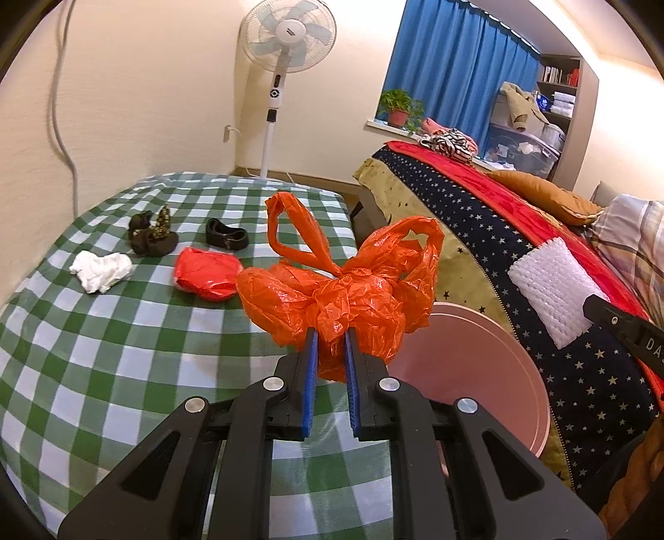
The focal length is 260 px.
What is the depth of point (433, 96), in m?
1.726
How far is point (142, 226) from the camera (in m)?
0.263
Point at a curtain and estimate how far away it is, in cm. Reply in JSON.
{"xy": [457, 71], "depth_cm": 155.3}
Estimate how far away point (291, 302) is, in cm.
13.5
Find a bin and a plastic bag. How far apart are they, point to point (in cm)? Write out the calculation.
Bin: at (477, 366), depth ≈ 32.9 cm
Plastic bag: at (345, 291), depth ≈ 13.3 cm
Gap across the image ≈ 25.7 cm
Depth gap = 32.9 - 13.3 = 19.6 cm
Distance = √(gap across the image² + depth gap²) = √(25.7² + 19.6²) = 32.3 cm
